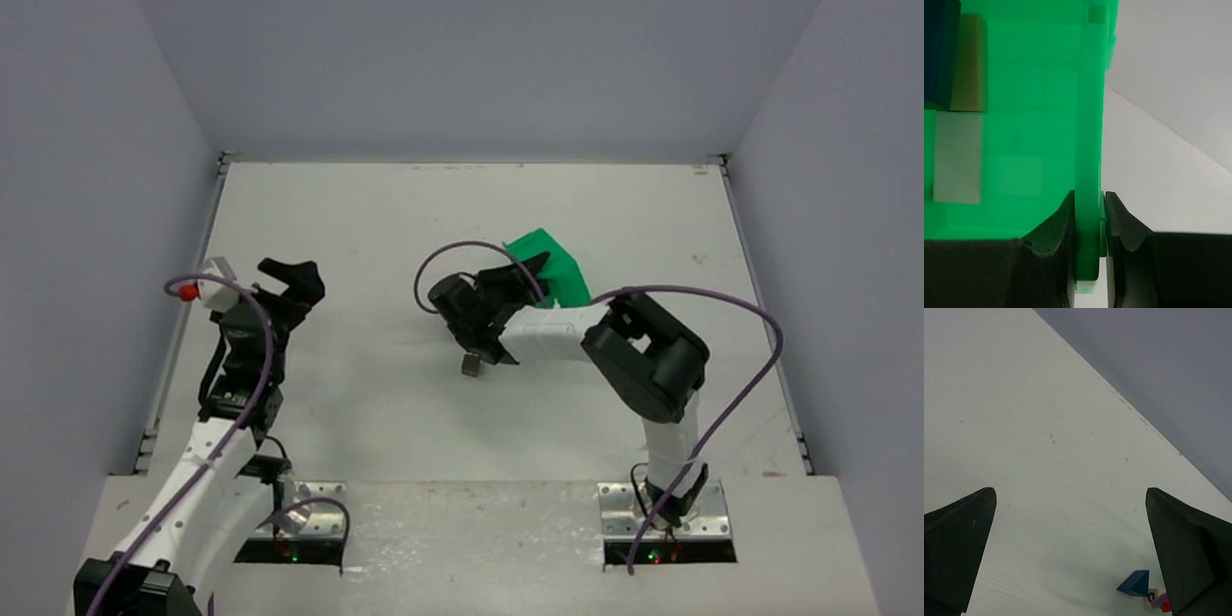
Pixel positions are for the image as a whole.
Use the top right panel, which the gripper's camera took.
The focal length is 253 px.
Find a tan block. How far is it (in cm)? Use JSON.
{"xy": [970, 64], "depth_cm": 18.3}
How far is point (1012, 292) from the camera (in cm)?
3.4
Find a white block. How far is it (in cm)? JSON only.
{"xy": [958, 157], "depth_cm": 19.3}
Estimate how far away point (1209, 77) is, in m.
0.498
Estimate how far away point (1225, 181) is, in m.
0.695
